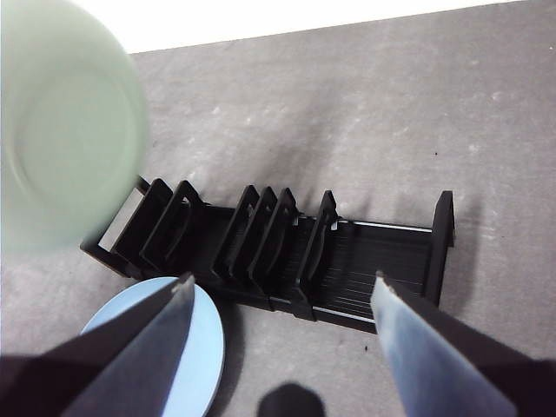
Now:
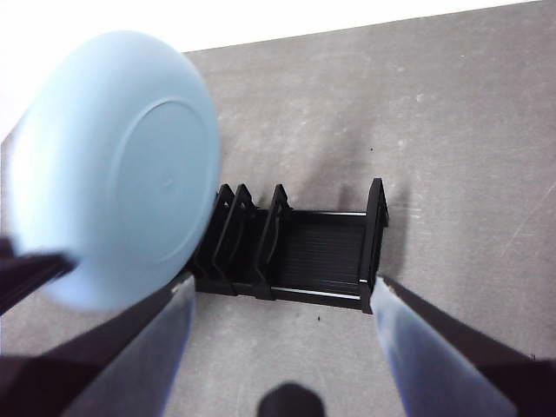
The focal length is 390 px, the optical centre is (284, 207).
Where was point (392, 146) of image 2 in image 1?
[461, 151]
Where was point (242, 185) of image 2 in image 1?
[287, 189]
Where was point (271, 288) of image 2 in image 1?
[313, 308]
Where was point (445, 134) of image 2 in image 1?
[527, 140]
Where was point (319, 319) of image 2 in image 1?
[366, 349]
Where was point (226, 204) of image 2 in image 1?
[267, 208]
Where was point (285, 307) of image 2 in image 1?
[327, 331]
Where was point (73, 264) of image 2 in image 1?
moved
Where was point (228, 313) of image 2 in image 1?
[264, 329]
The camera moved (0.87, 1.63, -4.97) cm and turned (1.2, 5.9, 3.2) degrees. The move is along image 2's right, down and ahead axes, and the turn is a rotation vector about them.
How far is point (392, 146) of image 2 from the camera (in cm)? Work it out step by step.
In image 1: (461, 151)
Lens distortion: small
With the camera's turn undone = (461, 151) rotated by (-1.2, -5.9, -3.2) degrees = (411, 153)
Disparity in x = 411 − 392 = 19 px
Pixels from centre = 411 − 284 = 127 px
Depth = (focal length × move right − pixels from centre × move ahead) ÷ disparity = (390 × 0.87 − 127 × (-4.97)) ÷ 19 = (339.3 − (-631.19)) ÷ 19 = 970.49 ÷ 19 = 51.1 cm
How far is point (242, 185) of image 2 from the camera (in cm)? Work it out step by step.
In image 1: (287, 189)
Lens distortion: small
With the camera's turn undone = (287, 189) rotated by (-1.2, -5.9, -3.2) degrees = (246, 198)
Disparity in y = 198 − 185 = 13 px
Pixels from centre = 198 − 207 = -9 px
Depth = (focal length × move down − pixels from centre × move ahead) ÷ disparity = (390 × 1.63 − (-9) × (-4.97)) ÷ 13 = (635.7 − 44.73) ÷ 13 = 590.97 ÷ 13 = 45.5 cm
